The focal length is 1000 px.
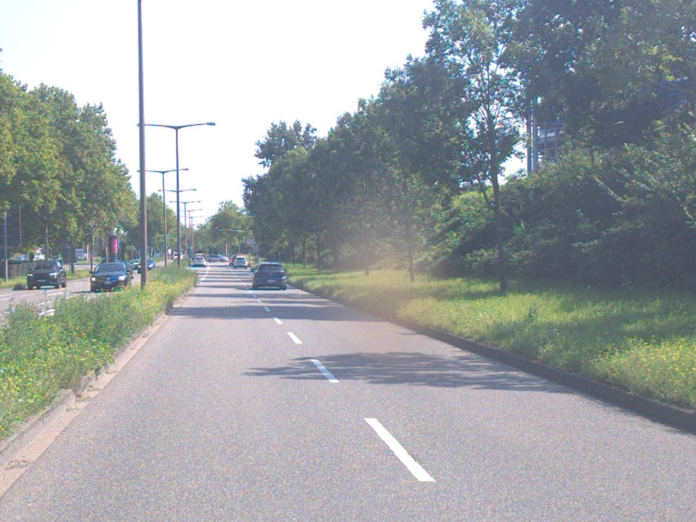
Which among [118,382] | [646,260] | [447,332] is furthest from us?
[646,260]

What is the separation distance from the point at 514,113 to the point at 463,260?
15.4 metres

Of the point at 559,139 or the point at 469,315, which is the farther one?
the point at 559,139

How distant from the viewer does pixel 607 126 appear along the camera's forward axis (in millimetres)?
33677

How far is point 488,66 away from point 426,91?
7.75 ft

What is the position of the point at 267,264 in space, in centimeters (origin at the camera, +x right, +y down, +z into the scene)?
(-426, 18, 5286)

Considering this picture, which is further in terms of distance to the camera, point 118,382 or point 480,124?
point 480,124

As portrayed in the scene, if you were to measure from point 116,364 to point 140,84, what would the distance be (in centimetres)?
2064

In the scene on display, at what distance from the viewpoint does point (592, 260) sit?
2825cm

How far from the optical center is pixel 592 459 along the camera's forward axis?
27.0ft

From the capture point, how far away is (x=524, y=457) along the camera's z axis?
8221mm

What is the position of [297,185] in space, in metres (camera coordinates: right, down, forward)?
(-3.77, -5.39, 75.17)

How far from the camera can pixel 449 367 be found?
1505 centimetres

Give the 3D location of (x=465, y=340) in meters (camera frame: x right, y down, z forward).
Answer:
(2.17, 1.41, 18.82)

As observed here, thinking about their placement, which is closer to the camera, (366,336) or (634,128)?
(366,336)

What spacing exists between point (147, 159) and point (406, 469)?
1050 inches

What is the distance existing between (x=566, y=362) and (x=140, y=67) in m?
22.7

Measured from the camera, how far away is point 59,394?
9597 millimetres

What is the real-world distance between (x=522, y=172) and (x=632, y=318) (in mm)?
29880

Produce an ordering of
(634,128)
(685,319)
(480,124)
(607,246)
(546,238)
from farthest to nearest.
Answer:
(546,238)
(634,128)
(480,124)
(607,246)
(685,319)

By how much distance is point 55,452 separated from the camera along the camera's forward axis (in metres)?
7.91

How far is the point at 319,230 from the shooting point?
2904 inches

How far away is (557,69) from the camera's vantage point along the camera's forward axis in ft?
115
